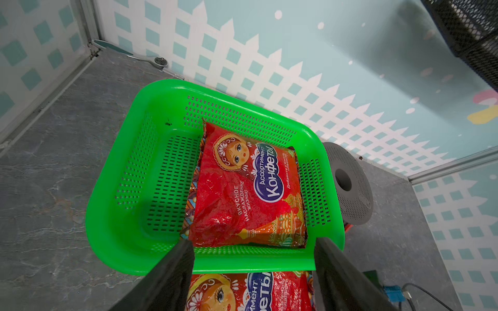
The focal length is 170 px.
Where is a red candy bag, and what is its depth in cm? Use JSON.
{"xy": [244, 203], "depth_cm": 30.3}
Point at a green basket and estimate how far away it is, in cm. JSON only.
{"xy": [135, 212], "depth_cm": 26.2}
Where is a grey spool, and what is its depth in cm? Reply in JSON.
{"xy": [353, 188], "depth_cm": 42.9}
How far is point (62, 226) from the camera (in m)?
0.234
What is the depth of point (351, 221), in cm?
37.8
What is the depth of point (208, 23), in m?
0.370
